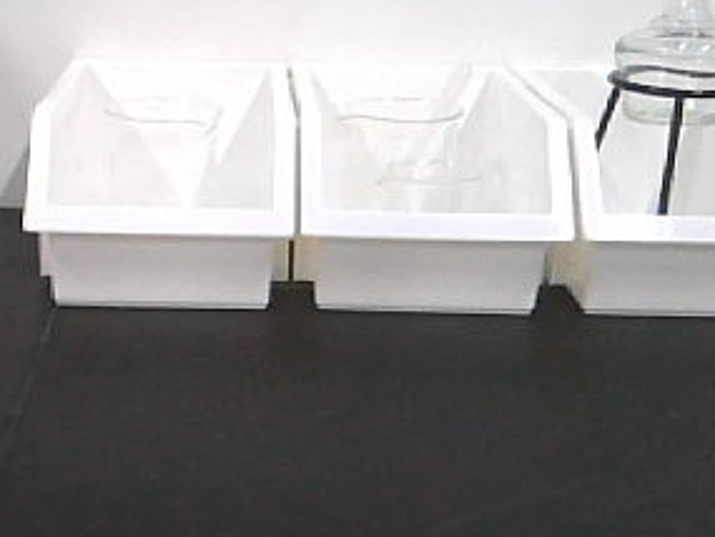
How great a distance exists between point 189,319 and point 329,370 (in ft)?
0.321

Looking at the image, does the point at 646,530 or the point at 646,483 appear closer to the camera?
the point at 646,530

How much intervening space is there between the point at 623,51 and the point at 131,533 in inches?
17.30

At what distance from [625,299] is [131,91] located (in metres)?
0.354

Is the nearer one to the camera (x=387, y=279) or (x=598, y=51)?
(x=387, y=279)

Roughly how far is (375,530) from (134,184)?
409mm

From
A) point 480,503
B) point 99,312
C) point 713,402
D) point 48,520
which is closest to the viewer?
point 48,520

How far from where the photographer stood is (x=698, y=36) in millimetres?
748

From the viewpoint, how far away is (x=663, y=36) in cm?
75.1

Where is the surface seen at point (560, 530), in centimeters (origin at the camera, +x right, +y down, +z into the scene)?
(7.9, 10.4, 50.2)

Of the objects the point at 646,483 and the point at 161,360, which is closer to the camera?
the point at 646,483

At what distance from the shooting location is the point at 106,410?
0.574 metres

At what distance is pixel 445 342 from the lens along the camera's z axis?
679 mm

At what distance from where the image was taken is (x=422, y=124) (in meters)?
0.858

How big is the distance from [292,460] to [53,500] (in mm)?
106

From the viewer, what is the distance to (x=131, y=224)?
668mm

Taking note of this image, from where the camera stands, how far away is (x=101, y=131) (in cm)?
80.1

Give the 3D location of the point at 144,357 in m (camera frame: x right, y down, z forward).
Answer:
(-0.110, 0.046, 0.634)

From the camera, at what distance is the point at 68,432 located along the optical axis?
0.548 meters

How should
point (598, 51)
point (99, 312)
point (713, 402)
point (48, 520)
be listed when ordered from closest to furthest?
point (48, 520) → point (713, 402) → point (99, 312) → point (598, 51)

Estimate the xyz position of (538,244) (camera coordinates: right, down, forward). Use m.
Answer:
(0.097, -0.013, 0.698)

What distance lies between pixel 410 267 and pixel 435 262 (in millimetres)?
14

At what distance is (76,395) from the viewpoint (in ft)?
1.923
